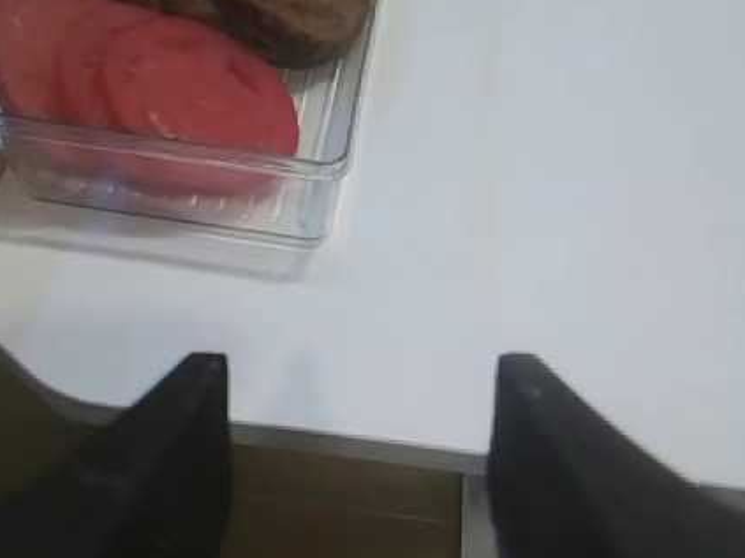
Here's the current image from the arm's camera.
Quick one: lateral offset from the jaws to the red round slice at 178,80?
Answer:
7.2 centimetres to the left
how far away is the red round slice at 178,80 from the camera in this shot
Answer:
about 33.7 centimetres
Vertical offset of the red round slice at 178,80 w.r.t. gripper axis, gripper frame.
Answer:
0.8 centimetres up
